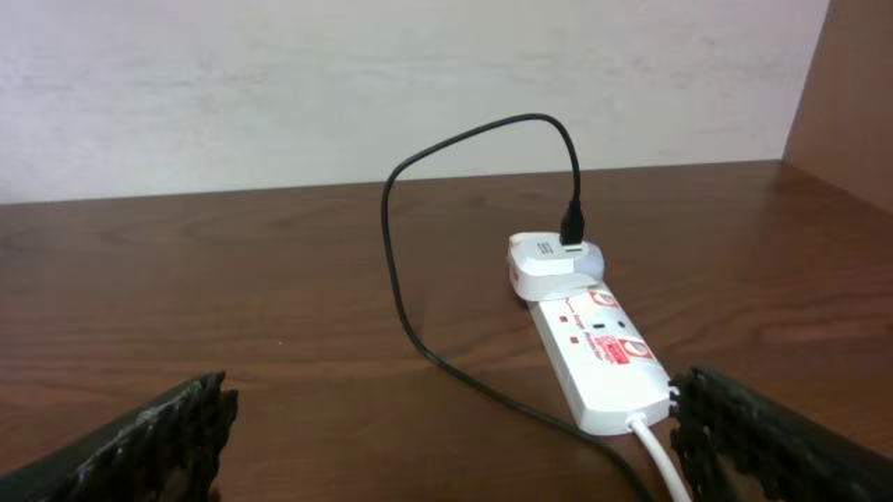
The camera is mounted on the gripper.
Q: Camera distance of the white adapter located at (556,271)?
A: 0.335 m
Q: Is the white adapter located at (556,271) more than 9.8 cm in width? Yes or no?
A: no
